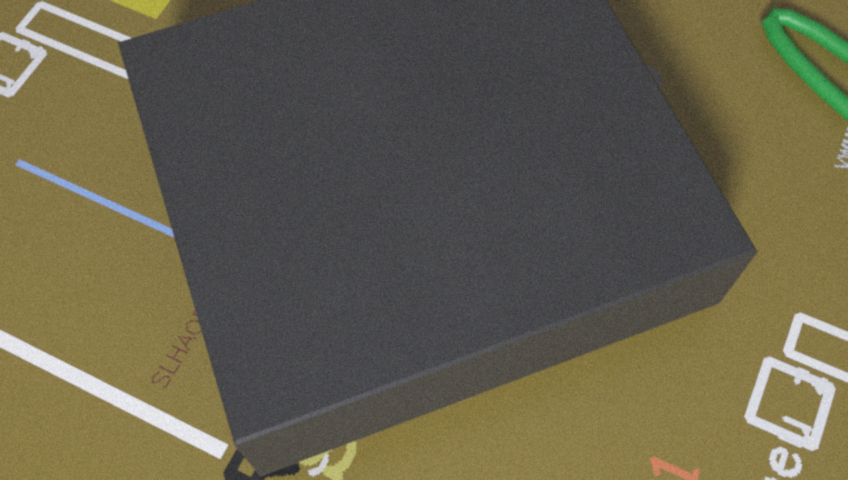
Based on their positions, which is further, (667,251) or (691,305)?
(691,305)

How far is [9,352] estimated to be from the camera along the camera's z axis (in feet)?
0.794

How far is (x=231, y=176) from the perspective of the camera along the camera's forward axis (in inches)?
8.86

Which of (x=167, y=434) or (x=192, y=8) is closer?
(x=167, y=434)

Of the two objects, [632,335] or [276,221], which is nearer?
[276,221]

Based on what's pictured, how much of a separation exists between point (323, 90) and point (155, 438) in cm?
9.8

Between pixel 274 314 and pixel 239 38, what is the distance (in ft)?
0.262

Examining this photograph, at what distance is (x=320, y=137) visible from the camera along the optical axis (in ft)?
0.754

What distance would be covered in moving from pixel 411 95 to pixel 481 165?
0.027 m

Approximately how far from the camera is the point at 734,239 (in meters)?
0.216

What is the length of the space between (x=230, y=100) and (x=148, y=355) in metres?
0.070

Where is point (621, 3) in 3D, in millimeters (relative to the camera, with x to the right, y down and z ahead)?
(63, -75, 291)

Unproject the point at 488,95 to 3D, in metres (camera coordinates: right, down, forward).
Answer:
(0.017, -0.037, 0.235)

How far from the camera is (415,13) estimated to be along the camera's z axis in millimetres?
247

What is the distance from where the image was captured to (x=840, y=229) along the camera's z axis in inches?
10.04

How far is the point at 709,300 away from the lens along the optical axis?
23.8 cm

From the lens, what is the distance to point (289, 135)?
230 millimetres
